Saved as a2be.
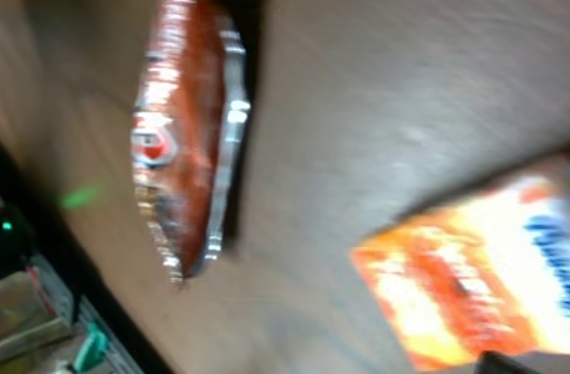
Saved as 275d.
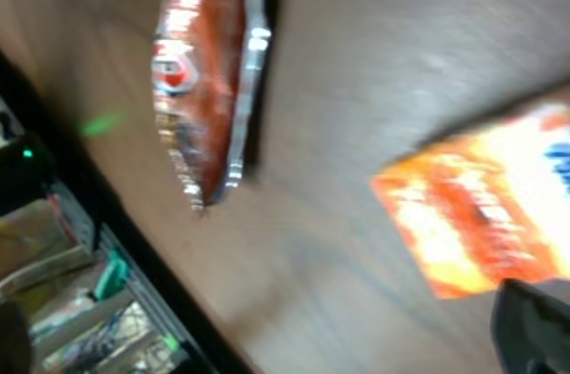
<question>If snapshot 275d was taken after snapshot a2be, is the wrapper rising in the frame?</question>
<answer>yes</answer>
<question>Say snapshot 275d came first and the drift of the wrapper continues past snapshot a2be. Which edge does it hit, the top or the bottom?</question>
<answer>the bottom</answer>
